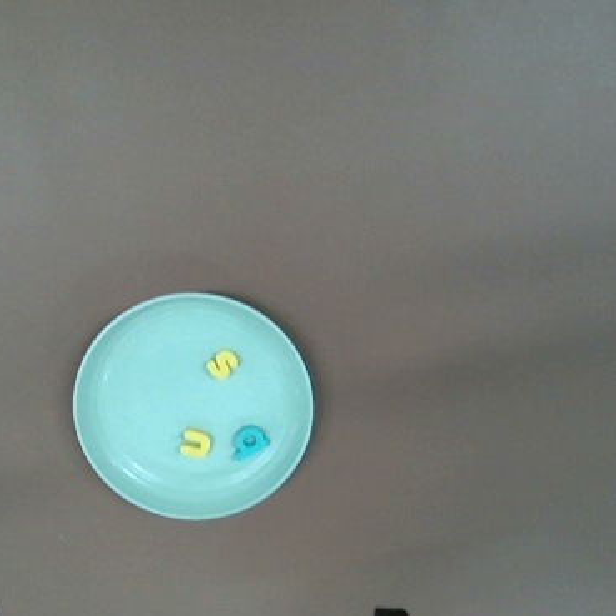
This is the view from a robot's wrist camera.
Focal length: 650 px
Prompt: Tell me the width of the green plate in the real world. (in millimetres) Reply in plain English.
Response: It measures about 199 millimeters.

